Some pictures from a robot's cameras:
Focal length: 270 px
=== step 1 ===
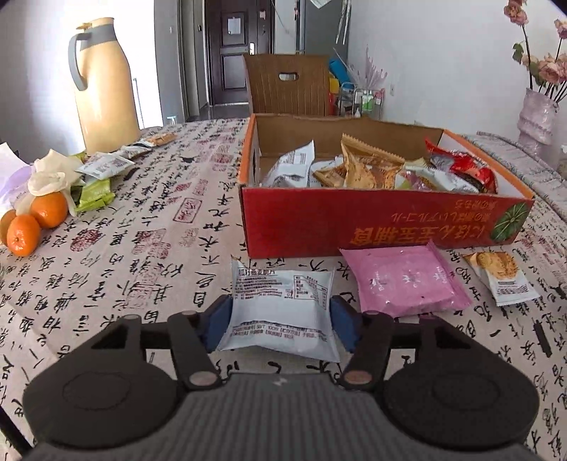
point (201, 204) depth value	0.289 m
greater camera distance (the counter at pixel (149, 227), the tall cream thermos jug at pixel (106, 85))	The tall cream thermos jug
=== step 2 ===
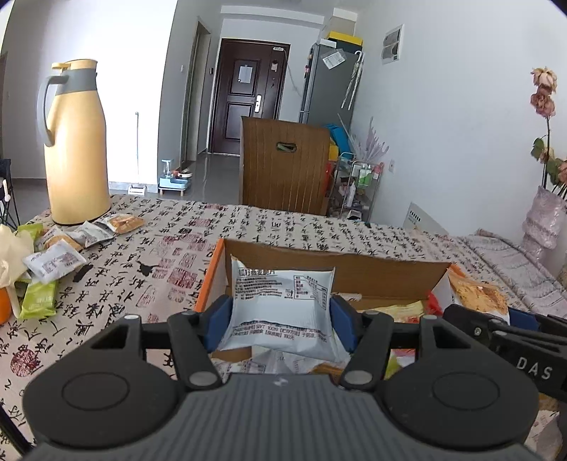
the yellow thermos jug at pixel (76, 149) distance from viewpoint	0.341 m
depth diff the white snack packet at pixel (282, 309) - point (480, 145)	-0.737 m
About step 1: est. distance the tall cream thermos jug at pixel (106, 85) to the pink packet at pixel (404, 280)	0.584 m
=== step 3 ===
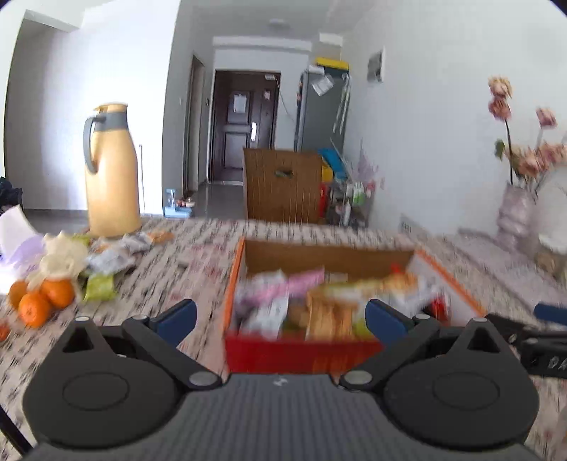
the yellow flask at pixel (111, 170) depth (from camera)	0.476 m
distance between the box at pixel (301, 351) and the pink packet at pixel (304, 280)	0.085 m
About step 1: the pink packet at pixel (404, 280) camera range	0.179 m
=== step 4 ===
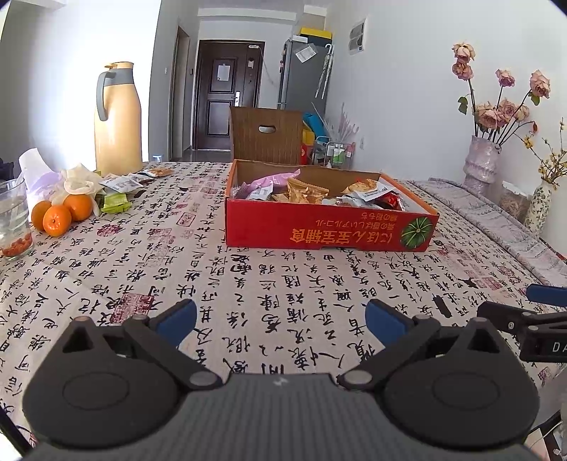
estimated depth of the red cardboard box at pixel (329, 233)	0.354 m
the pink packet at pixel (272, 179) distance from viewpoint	0.374 m
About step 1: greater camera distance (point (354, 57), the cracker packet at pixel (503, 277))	Point (354, 57)
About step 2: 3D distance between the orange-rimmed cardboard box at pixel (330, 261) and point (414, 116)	1.585 m
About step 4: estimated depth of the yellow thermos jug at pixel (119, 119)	0.521 m
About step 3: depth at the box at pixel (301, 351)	0.234 m
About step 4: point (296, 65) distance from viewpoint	2.625 m
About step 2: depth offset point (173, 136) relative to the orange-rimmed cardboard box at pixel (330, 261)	2.382 m
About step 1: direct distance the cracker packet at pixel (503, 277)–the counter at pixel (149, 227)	0.361 m
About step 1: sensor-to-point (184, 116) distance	2.990 m
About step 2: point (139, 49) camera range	1.779 m
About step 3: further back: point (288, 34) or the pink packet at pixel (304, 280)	Point (288, 34)
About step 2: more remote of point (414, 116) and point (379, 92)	Point (379, 92)
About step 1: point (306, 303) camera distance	0.142 m
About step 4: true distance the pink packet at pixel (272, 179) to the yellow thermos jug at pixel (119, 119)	0.466 m
